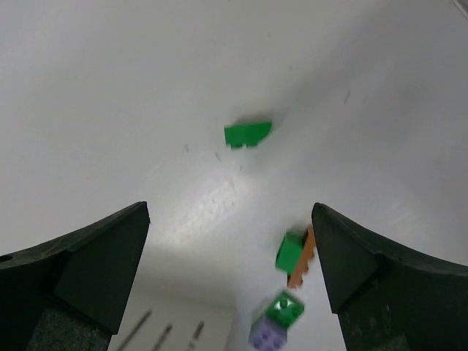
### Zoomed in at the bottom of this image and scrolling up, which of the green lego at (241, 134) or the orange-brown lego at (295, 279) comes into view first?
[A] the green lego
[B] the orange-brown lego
B

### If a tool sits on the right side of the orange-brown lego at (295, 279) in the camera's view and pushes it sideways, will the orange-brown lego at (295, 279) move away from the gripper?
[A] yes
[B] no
B

